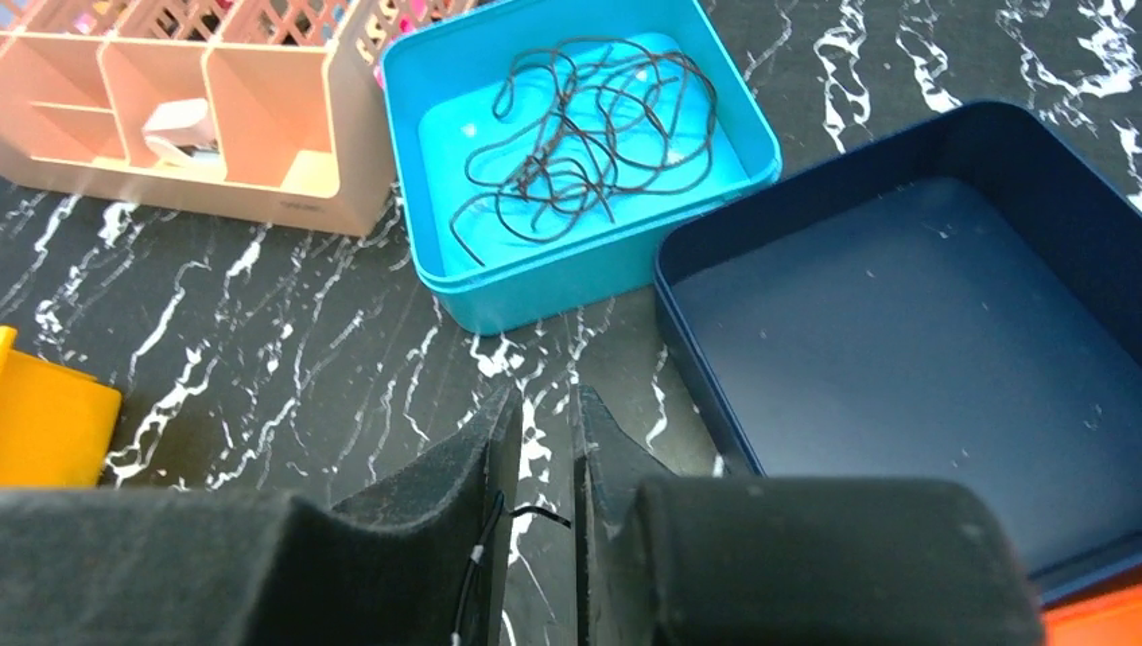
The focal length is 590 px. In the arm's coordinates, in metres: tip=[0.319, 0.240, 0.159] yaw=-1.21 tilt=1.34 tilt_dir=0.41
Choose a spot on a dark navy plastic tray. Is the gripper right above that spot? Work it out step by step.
Dark navy plastic tray: pixel (901, 299)
Spot straight below the gripper: (614, 497)
Offset right in the picture: about 0.148 m
Offset up in the picture: about 0.089 m
Picture right, in the arm's axes = (cos(yaw), sin(yaw)) = (cos(-1.21), sin(-1.21)) = (0.353, -0.936)
Picture up, in the arm's axes = (-sin(yaw), cos(yaw)) = (0.936, 0.353)
Move = offset right * picture right + offset up * picture up = 0.148 * (0.353, -0.936) + 0.089 * (0.936, 0.353) = (0.136, -0.107) m
Target = tip + move = (0.319, 0.240) + (0.136, -0.107) = (0.455, 0.133) m
Distance to move = sqrt(0.136^2 + (-0.107)^2) = 0.173 m
Lined up (within 0.02 m)? 0.173 >= 0.02, so no
